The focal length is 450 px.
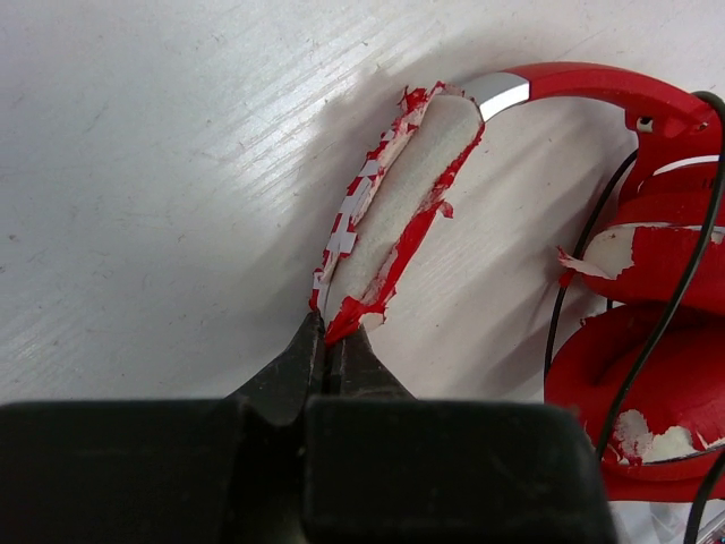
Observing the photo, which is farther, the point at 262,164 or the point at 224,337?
the point at 224,337

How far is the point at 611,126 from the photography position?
6.67 inches

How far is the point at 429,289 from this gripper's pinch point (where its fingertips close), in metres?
0.04

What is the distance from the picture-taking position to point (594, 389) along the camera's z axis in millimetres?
161

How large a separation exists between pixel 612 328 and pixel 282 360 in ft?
0.42

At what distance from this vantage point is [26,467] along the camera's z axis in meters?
0.03

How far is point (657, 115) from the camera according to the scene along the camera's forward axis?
0.14m

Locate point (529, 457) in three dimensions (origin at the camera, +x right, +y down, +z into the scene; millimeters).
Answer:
(13, 13, 32)

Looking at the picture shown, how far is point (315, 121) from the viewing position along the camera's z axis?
4.71 inches

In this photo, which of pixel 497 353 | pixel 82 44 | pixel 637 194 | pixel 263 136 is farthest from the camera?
pixel 497 353

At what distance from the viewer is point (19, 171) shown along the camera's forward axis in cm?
9.6

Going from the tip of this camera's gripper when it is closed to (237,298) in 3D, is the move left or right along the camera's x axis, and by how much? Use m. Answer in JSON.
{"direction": "left", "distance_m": 0.030}

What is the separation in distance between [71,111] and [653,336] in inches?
6.84

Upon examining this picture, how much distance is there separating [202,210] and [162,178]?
1.3 centimetres

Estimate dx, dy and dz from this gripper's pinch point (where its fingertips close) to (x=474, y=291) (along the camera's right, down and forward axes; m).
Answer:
(0.054, -0.010, 0.030)

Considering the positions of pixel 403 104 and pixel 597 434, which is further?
pixel 597 434

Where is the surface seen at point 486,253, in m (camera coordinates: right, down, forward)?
(0.051, -0.009, 0.172)

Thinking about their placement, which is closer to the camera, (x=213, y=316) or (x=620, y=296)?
(x=213, y=316)

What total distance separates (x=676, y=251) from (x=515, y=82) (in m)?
0.08

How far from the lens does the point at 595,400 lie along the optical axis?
0.521ft

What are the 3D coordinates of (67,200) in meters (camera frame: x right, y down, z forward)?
(-0.067, -0.018, 0.103)

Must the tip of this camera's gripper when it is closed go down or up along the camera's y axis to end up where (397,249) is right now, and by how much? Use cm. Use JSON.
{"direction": "up", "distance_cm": 2.3}

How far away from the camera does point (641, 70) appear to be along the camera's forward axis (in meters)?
0.16

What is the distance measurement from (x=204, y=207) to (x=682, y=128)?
0.15 meters

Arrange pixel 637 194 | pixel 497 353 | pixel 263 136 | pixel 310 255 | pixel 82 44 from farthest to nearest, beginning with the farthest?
pixel 497 353 → pixel 637 194 → pixel 310 255 → pixel 263 136 → pixel 82 44

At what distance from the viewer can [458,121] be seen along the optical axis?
0.361 feet
